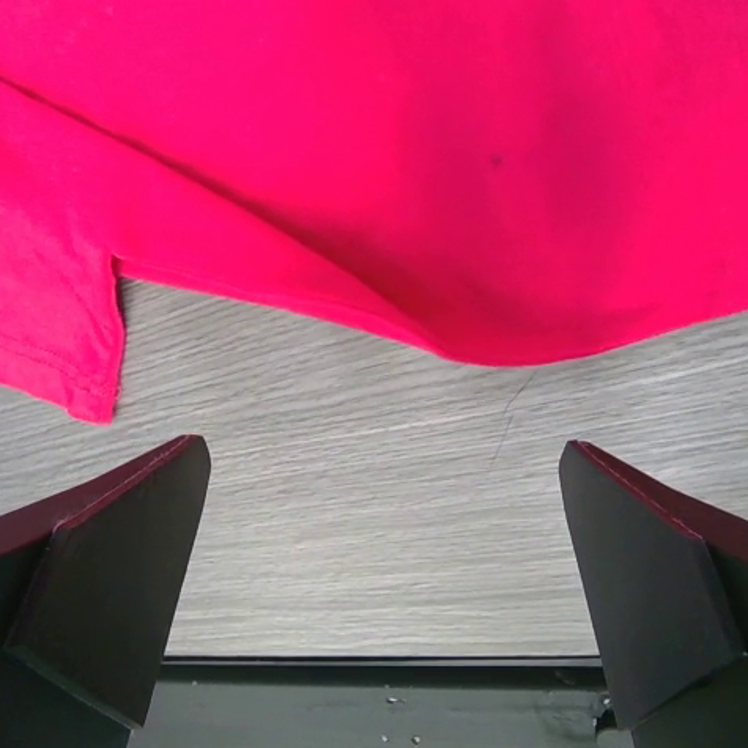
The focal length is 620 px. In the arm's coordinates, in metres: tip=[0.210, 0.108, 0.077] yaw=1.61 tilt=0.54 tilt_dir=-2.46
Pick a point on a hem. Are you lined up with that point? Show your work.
Hem: at (499, 356)
Spot straight below the gripper: (446, 355)
Offset right in the picture ≈ 0.017 m
Offset up in the picture ≈ 0.001 m
Picture right, in the arm's axes = (cos(yaw), sin(yaw)) = (cos(1.61), sin(1.61)) = (-0.039, 0.999)
Picture up, in the arm's axes = (-sin(yaw), cos(yaw)) = (-0.999, -0.039)
Move = offset right × picture right + offset up × picture up = 0.017 × (-0.039, 0.999) + 0.001 × (-0.999, -0.039) = (-0.002, 0.017) m
Target = tip + move = (0.210, 0.108) + (-0.002, 0.017) = (0.208, 0.125) m
Distance to move = √((-0.002)² + 0.017²) = 0.017 m
Lined up (within 0.02 m)? 0.017 < 0.02, so yes
